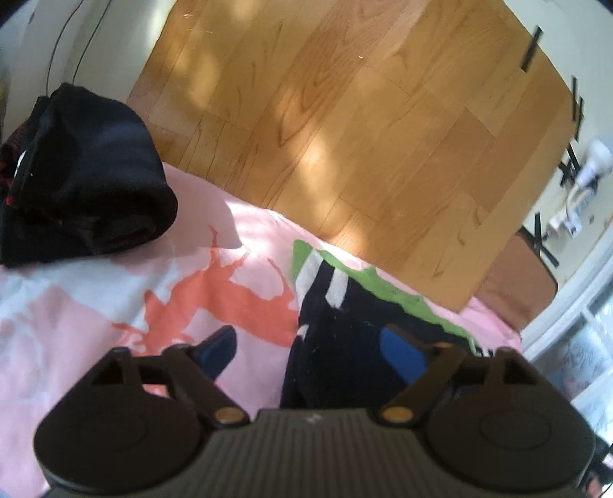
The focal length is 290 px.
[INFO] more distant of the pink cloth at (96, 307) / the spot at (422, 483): the pink cloth at (96, 307)
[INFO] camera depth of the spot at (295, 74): 360 mm
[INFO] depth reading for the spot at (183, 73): 341 mm
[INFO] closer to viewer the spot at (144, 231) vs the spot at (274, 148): the spot at (144, 231)
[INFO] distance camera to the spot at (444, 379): 70 mm
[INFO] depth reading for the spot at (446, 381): 69 mm
